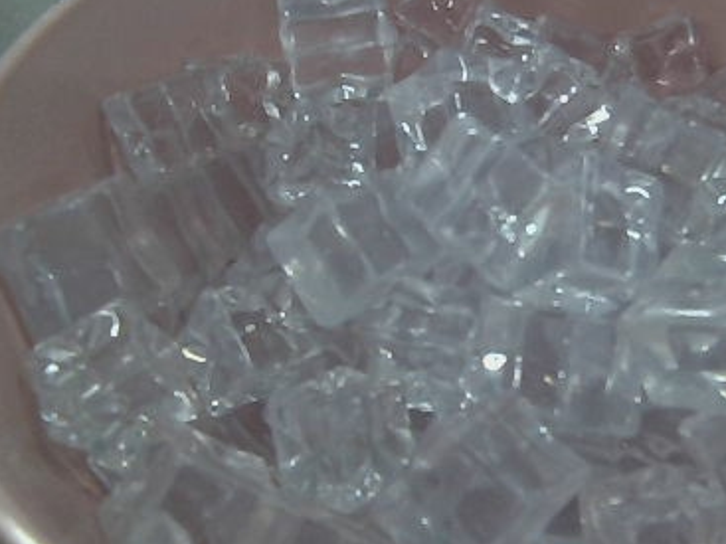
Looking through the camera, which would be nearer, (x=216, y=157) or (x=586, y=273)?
(x=586, y=273)

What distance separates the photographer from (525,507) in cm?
14.5

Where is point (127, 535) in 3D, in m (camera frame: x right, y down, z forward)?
(-0.033, 0.038, 0.137)

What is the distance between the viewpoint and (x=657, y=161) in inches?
7.46

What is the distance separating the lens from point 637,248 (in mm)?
167

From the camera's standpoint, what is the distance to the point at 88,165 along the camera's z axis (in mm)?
192

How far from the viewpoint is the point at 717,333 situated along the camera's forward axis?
0.501 feet

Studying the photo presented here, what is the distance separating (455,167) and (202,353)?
5.8cm

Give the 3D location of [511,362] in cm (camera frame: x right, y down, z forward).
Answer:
(2.6, 1.6, 16.1)

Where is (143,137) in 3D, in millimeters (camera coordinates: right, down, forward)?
(-45, -28, 195)

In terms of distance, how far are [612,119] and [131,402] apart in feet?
0.379

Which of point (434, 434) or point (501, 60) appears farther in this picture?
point (501, 60)

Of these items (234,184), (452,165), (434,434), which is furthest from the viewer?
(234,184)

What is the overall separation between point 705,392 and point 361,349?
0.203 ft

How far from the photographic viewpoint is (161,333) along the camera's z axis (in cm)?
16.5

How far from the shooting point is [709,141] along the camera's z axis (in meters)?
0.186

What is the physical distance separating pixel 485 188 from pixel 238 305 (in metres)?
0.051

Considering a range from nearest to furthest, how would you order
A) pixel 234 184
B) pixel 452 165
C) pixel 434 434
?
pixel 434 434, pixel 452 165, pixel 234 184

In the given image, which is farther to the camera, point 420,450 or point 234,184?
point 234,184

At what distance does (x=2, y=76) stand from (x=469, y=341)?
9.7 cm

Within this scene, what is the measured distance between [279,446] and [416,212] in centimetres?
5.0

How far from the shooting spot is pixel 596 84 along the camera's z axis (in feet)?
0.696

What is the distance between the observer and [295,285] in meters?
0.177
